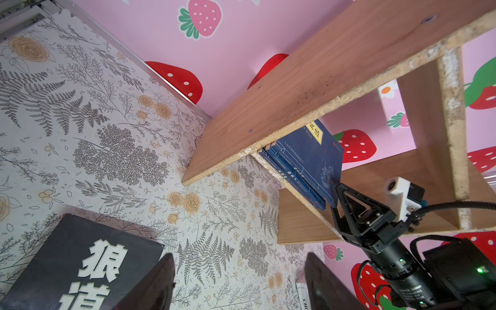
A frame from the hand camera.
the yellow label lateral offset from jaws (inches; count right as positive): 6
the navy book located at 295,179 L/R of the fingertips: right
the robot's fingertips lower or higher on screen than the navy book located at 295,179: lower
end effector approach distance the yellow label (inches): 10
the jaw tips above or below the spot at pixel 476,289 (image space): above
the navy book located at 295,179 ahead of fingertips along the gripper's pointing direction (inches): 7
